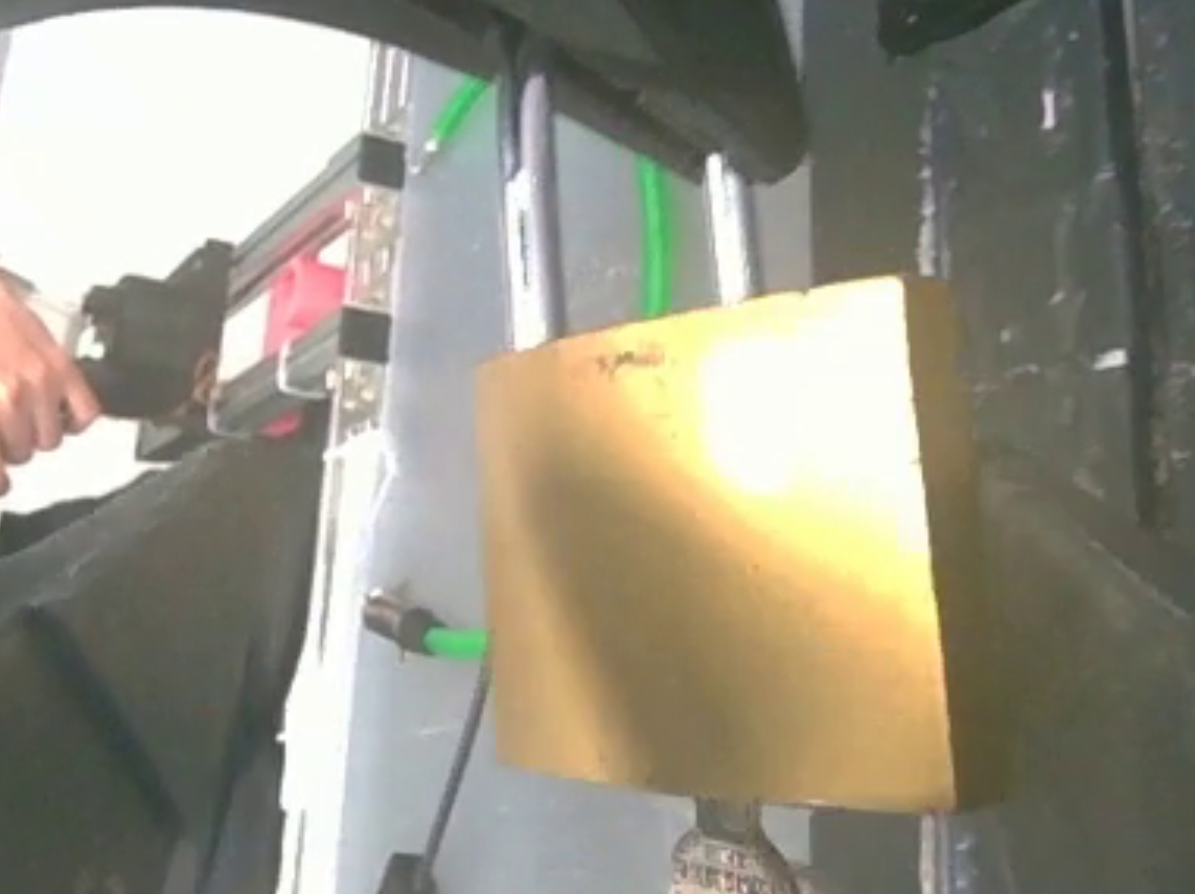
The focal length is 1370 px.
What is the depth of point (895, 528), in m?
0.128
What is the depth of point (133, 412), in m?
1.020
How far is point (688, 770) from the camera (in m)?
0.143
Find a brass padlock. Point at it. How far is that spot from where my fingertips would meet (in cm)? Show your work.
Where the fingertips would meet: at (606, 464), depth ≈ 14.9 cm
Brass padlock: at (735, 588), depth ≈ 13.9 cm
Forward = object depth - fingertip depth = 13.9 - 14.9 = -1.0 cm
Right of the fingertips ≈ 1.3 cm
Down from the fingertips ≈ 1.1 cm
Total distance = √(forward² + right² + down²) = √((-1.0)² + 1.3² + 1.1²) = 2.0 cm
